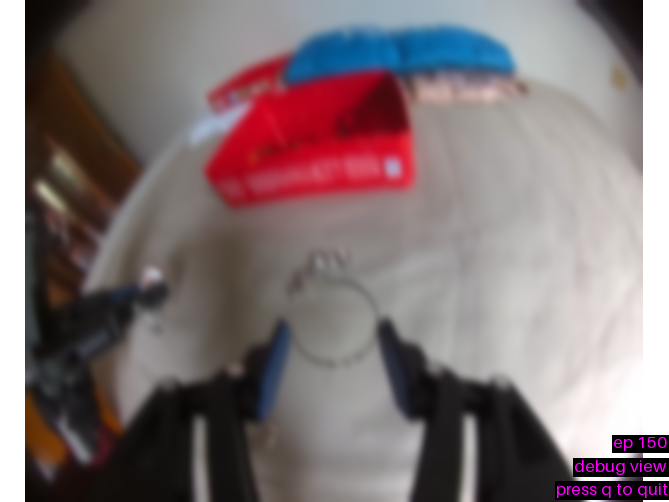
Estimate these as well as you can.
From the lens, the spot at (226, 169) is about 24 cm away.
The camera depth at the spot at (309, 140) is 33 cm.
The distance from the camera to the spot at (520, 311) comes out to 15 cm.
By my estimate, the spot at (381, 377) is 16 cm from the camera.
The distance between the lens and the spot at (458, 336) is 16 cm.
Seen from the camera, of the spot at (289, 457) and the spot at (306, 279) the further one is the spot at (306, 279).
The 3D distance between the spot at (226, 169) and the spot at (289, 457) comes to 30 cm.
